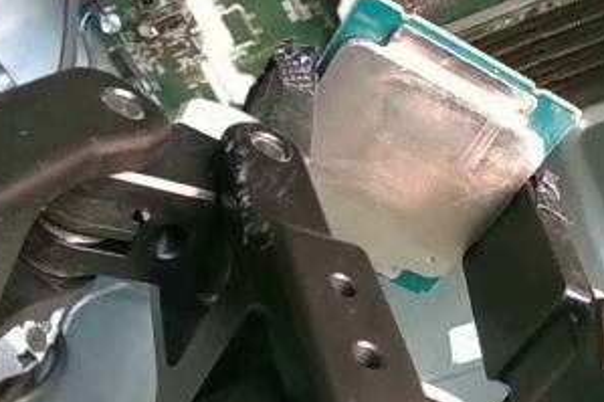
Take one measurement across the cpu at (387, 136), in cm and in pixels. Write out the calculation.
Real size: about 4.0 cm
Opposite edges: (315, 94), (503, 205)
Size in pixels = sqrt((503 - 315)^2 + (205 - 94)^2) = 218 px
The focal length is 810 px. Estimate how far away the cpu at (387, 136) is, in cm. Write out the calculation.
Distance = focal length * real size / size in pixels = 810 * 4.0 / 218 = 14.9 cm
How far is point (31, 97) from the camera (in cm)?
9.4
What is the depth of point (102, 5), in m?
0.313
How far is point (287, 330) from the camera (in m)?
0.080
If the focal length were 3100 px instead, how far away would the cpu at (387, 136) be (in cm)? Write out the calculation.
Distance = focal length * real size / size in pixels = 3100 * 4.0 / 218 = 56.9 cm
